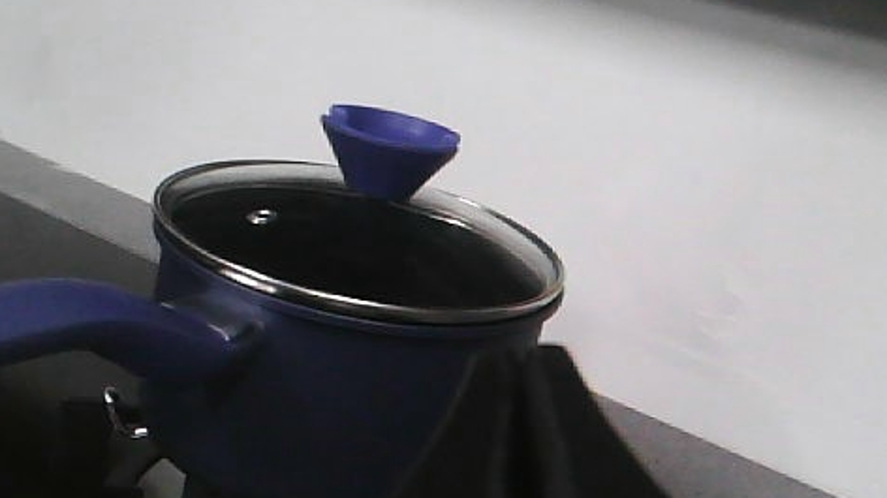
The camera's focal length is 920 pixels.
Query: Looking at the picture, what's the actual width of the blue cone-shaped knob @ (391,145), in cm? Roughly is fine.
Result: 5
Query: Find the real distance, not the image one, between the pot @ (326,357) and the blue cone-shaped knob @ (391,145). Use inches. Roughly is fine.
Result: 4
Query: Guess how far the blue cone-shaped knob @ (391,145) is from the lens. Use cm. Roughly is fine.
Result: 37
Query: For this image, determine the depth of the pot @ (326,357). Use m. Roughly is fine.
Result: 0.32
